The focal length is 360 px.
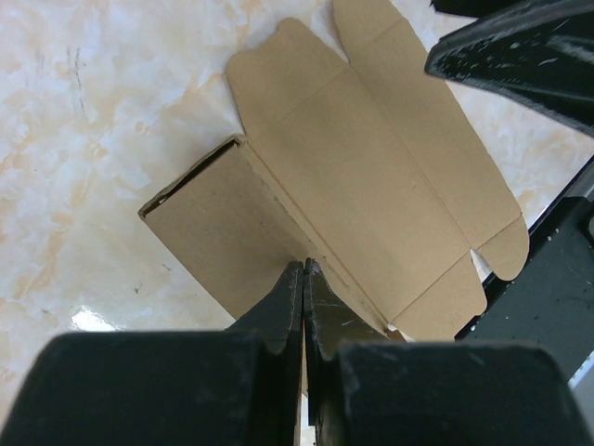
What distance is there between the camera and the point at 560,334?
31.9 centimetres

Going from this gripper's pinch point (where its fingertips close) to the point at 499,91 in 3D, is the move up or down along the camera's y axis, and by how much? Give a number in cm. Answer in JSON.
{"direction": "up", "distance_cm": 6.5}

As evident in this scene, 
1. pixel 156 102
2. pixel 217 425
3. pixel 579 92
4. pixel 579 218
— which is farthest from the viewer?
pixel 579 218

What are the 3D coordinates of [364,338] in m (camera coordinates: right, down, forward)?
(0.006, 0.011, 0.034)

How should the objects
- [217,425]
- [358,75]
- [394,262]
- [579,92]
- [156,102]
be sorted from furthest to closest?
[394,262] > [358,75] > [156,102] > [579,92] > [217,425]

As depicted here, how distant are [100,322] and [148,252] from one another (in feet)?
0.178

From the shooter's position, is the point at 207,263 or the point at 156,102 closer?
the point at 207,263

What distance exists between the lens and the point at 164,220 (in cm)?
14.7

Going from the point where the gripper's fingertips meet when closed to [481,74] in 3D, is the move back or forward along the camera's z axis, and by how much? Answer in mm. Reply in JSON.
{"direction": "back", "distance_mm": 28}

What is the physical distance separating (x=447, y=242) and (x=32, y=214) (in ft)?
0.940

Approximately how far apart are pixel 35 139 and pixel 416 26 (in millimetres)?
260

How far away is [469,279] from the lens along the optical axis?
0.294 meters

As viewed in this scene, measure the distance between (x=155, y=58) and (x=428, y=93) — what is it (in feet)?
0.620

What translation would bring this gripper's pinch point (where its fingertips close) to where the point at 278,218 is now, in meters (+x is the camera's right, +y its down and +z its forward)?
(-0.010, -0.021, 0.001)

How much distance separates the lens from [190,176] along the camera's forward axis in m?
0.147

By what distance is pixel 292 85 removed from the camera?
0.242 meters

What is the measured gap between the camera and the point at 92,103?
0.215 metres

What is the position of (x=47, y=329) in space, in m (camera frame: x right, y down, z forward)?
(-0.158, 0.066, 0.224)

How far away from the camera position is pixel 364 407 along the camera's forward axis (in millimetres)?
30

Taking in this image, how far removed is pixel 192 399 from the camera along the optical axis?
0.031 m

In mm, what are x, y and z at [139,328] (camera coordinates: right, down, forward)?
(-107, 69, 237)

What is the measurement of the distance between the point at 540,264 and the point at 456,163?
0.121m

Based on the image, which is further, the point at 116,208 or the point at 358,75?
the point at 358,75

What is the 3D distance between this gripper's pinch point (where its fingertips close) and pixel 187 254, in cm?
5.0

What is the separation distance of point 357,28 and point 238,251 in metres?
0.186

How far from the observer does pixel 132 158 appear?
0.734 ft
